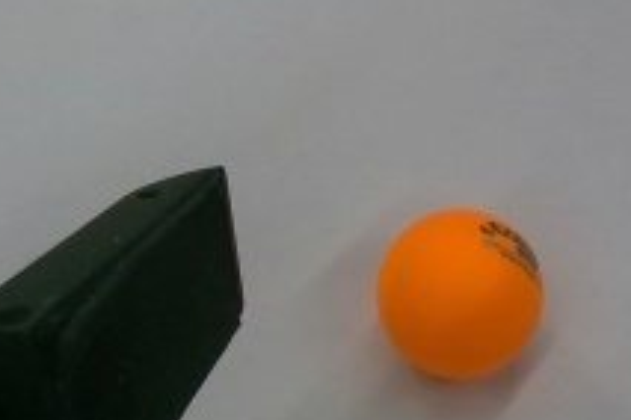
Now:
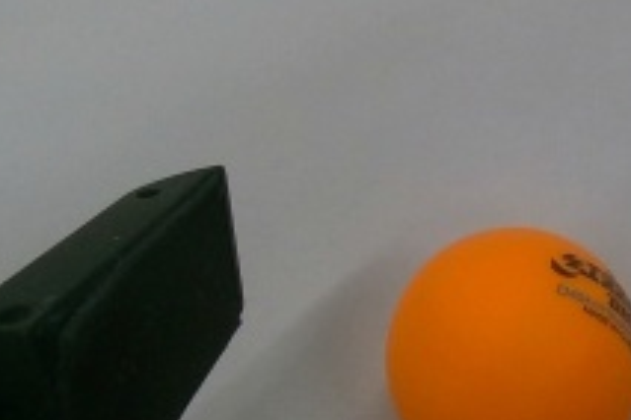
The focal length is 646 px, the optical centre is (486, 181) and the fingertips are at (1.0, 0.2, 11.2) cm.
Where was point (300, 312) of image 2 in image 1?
[301, 286]
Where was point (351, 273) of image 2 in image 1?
[337, 256]
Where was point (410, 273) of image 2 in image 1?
[383, 251]
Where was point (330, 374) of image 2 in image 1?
[330, 326]
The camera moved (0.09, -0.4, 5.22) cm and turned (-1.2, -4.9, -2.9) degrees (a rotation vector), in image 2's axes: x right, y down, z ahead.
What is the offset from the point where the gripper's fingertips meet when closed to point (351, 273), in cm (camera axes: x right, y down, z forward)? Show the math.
In image 1: (337, 256)
Lens distortion: small
Without the rotation = (337, 256) rotated by (1.2, 4.9, 2.9) degrees = (391, 235)
Parallax in x = 391 - 351 = 40 px
Pixels from centre = 391 - 486 = -95 px
Depth = (focal length · move right - pixels from centre · move ahead) / parallax = (646 · 0.09 - (-95) · 5.22) / 40 = (58.14 - (-495.9)) / 40 = 554.04 / 40 = 13.9 cm
Right of the camera = (x - centre x) · depth / focal length = (351 - 486) · 13.9 / 646 = -2.9 cm
Down from the camera = (y - centre y) · depth / focal length = (273 - 181) · 13.9 / 646 = 2.0 cm
Offset = (right, down, depth) - fingertips = (-2.9, 2.0, 13.9) - (1.0, 0.2, 11.2) = (-3.9, 1.8, 2.7) cm
Would closing now pinch that exact spot? no
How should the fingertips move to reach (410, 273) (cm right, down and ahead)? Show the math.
In image 1: (383, 251)
Lens distortion: small
Without the rotation = (383, 251) rotated by (1.2, 4.9, 2.9) degrees = (436, 233)
Parallax in y = 233 - 273 = -40 px
Pixels from centre = 233 - 181 = 52 px
Depth = (focal length · move down - pixels from centre · move ahead) / parallax = (646 · (-0.4) - 52 · 5.22) / (-40) = (-258.4 - 271.44) / (-40) = -529.84 / (-40) = 13.2 cm
Right of the camera = (x - centre x) · depth / focal length = (410 - 486) · 13.2 / 646 = -1.6 cm
Down from the camera = (y - centre y) · depth / focal length = (273 - 181) · 13.2 / 646 = 1.9 cm
Offset = (right, down, depth) - fingertips = (-1.6, 1.9, 13.2) - (1.0, 0.2, 11.2) = (-2.6, 1.7, 2.0) cm
Would closing now pinch that exact spot? no
